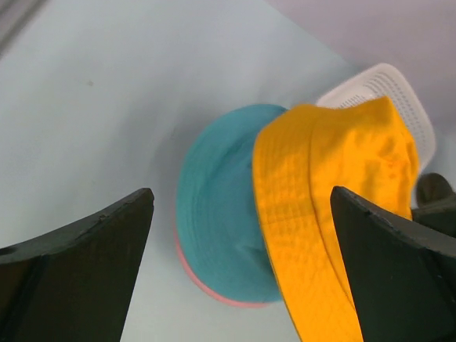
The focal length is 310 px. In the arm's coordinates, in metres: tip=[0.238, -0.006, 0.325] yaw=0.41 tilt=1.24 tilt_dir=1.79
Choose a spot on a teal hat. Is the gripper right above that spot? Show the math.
Teal hat: at (222, 250)
Where the gripper would land: (132, 227)
Offset right in the picture ≈ 0.066 m
Offset up in the picture ≈ -0.031 m
Picture right, in the arm's axes = (cos(yaw), sin(yaw)) = (cos(0.41), sin(0.41)) = (0.917, 0.399)
Picture up, in the arm's axes = (-sin(yaw), cos(yaw)) = (-0.399, 0.917)
Move = offset right × picture right + offset up × picture up = 0.066 × (0.917, 0.399) + (-0.031) × (-0.399, 0.917) = (0.073, -0.002) m
New position = tip + move = (0.238, -0.006) + (0.073, -0.002) = (0.311, -0.008) m
Distance to move = √(0.073² + (-0.002)²) = 0.073 m
Lined up (within 0.02 m)? 0.073 ≥ 0.02, so no
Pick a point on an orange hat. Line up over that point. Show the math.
Orange hat: at (360, 148)
Where the gripper would land: (132, 227)
Offset right in the picture ≈ 0.116 m
Offset up in the picture ≈ 0.043 m
Picture right, in the arm's axes = (cos(yaw), sin(yaw)) = (cos(0.41), sin(0.41)) = (0.917, 0.399)
Picture up, in the arm's axes = (-sin(yaw), cos(yaw)) = (-0.399, 0.917)
Move = offset right × picture right + offset up × picture up = 0.116 × (0.917, 0.399) + 0.043 × (-0.399, 0.917) = (0.089, 0.086) m
New position = tip + move = (0.238, -0.006) + (0.089, 0.086) = (0.327, 0.080) m
Distance to move = √(0.089² + 0.086²) = 0.124 m
Lined up to begin with (within 0.02 m)? 0.124 ≥ 0.02, so no
